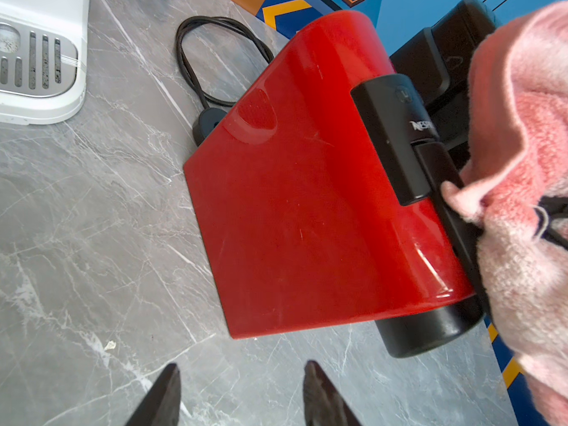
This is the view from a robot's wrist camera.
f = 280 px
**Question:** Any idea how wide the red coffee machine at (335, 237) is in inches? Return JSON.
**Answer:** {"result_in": 8.2}

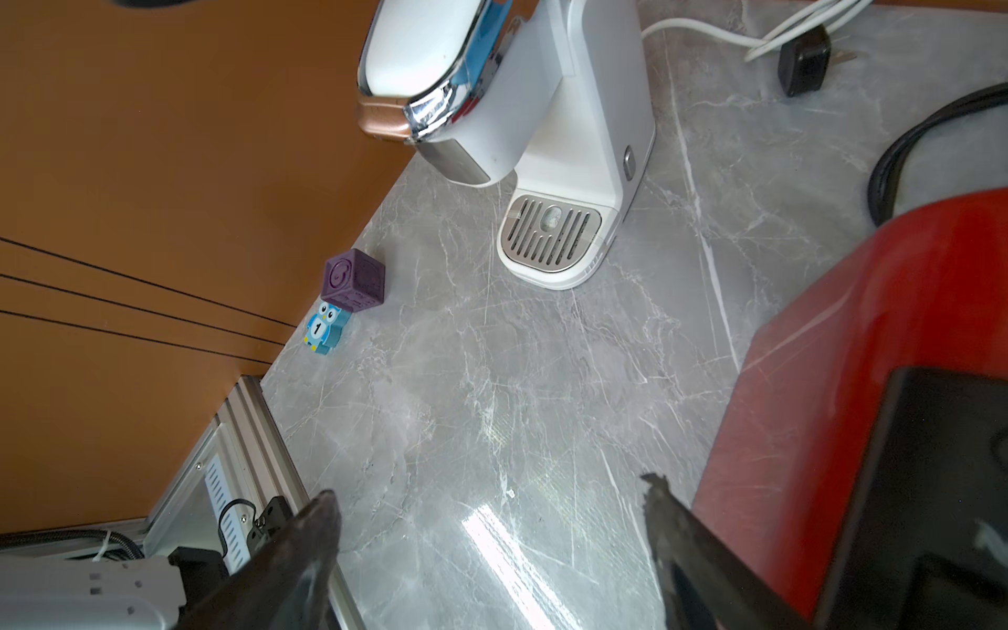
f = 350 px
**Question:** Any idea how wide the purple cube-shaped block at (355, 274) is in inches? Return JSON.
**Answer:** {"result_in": 3.0}

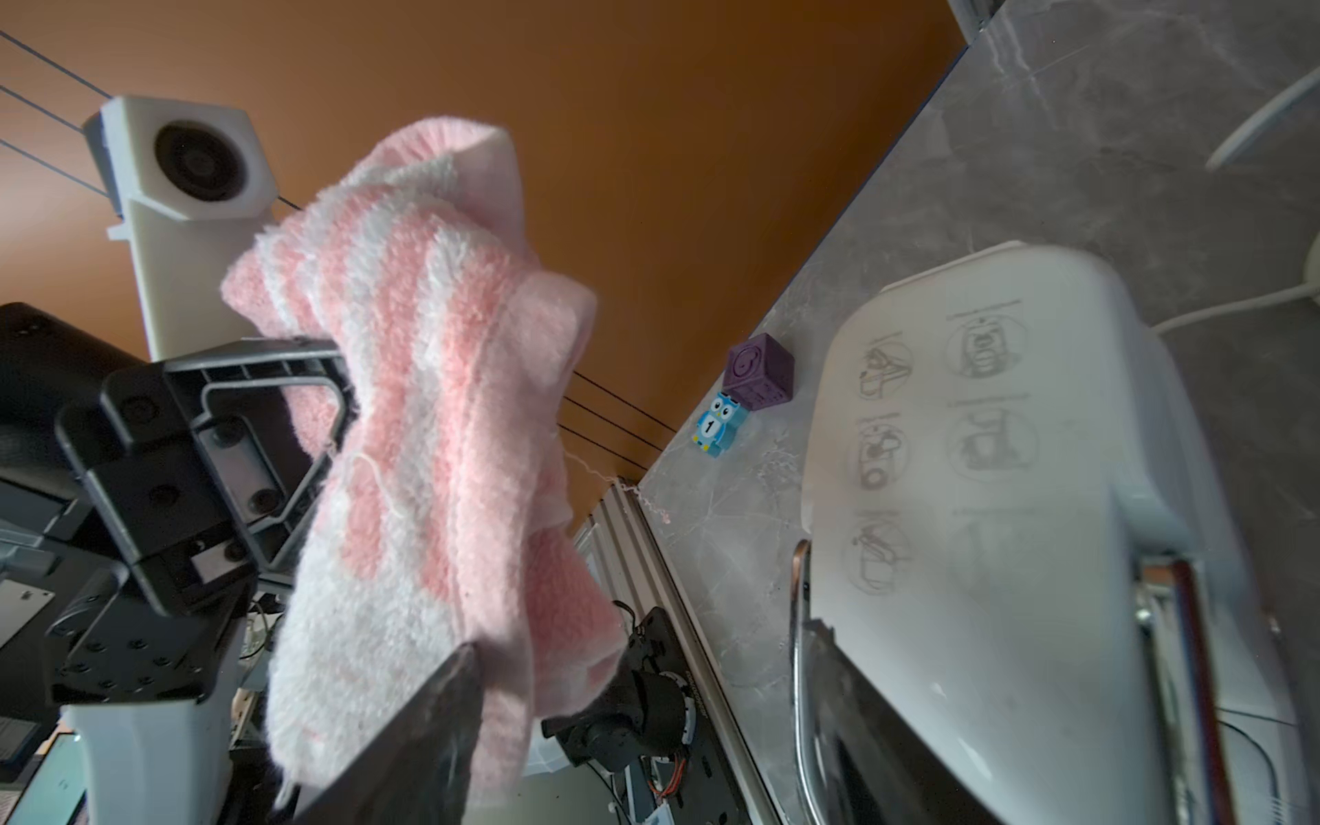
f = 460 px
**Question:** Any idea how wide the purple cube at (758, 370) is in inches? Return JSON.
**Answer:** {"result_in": 2.9}

